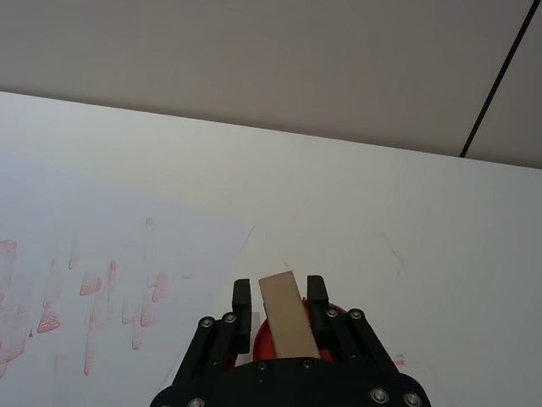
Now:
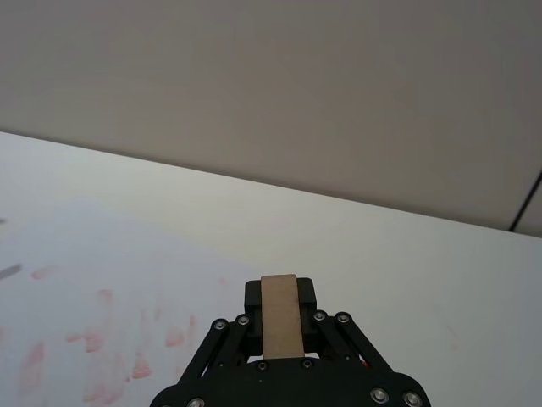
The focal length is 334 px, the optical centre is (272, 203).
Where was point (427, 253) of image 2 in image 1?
[378, 182]
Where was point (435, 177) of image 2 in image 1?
[386, 103]
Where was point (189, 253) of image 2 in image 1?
[116, 198]
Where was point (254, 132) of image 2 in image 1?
[187, 64]
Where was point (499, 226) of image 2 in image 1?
[451, 152]
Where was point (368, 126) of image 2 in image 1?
[312, 48]
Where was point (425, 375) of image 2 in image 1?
[374, 301]
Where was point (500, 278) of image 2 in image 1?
[451, 201]
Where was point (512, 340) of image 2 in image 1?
[462, 259]
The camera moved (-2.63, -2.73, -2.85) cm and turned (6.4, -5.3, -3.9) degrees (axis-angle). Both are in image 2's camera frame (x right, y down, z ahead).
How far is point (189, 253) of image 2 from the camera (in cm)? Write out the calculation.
In image 1: (116, 198)
Lens distortion: small
Without the rotation = (116, 198) rotated by (-6.4, 5.3, 3.9) degrees = (151, 226)
Parallax in x = 151 - 189 = -38 px
Pixels from centre = 151 - 272 = -121 px
Depth = (focal length * move right - pixels from centre * move ahead) / parallax = (334 * (-2.63) - (-121) * (-2.85)) / (-38) = (-878.42 - 344.85) / (-38) = -1223.27 / (-38) = 32.2 cm
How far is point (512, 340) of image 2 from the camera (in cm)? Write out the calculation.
In image 1: (462, 259)
Lens distortion: small
Without the rotation = (462, 259) rotated by (-6.4, 5.3, 3.9) degrees = (506, 318)
Parallax in y = 318 - 340 = -22 px
Pixels from centre = 318 - 203 = 115 px
Depth = (focal length * move down - pixels from centre * move ahead) / parallax = (334 * (-2.73) - 115 * (-2.85)) / (-22) = (-911.82 - (-327.75)) / (-22) = -584.07 / (-22) = 26.5 cm
